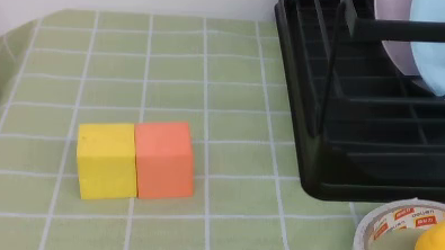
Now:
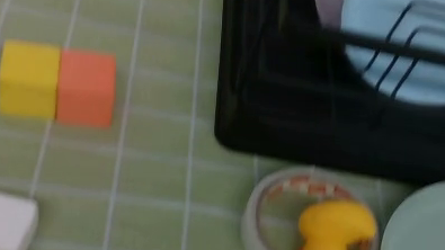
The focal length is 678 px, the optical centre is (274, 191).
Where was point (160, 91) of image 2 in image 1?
[238, 157]
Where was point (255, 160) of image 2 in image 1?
[350, 205]
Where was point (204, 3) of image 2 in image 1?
[267, 76]
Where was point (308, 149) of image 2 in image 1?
[406, 182]
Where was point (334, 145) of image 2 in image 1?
[433, 173]
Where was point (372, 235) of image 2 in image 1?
out of view
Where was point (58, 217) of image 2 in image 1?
out of view
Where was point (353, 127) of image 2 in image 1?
out of view
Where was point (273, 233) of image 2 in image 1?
out of view
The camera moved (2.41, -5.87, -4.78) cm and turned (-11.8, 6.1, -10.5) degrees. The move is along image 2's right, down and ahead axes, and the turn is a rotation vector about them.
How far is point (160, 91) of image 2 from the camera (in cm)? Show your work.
Same point in image 1: (238, 157)
Lens distortion: small
Corrected for the turn = (238, 157) rotated by (11.8, -6.1, 10.5) degrees = (183, 0)
Shift in y = 0 − 91 = -91 px
Pixels from centre = 0 − 191 = -191 px
Depth = (focal length × move down − pixels from centre × move ahead) / shift = (678 × (-5.87) − (-191) × (-4.78)) / (-91) = (-3979.86 − 912.98) / (-91) = -4892.84 / (-91) = 53.8 cm
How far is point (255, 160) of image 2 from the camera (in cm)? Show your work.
Same point in image 1: (350, 205)
Lens distortion: small
Corrected for the turn = (350, 205) rotated by (11.8, -6.1, 10.5) degrees = (287, 72)
Shift in y = 72 − 160 = -88 px
Pixels from centre = 72 − 191 = -119 px
Depth = (focal length × move down − pixels from centre × move ahead) / shift = (678 × (-5.87) − (-119) × (-4.78)) / (-88) = (-3979.86 − 568.82) / (-88) = -4548.68 / (-88) = 51.7 cm
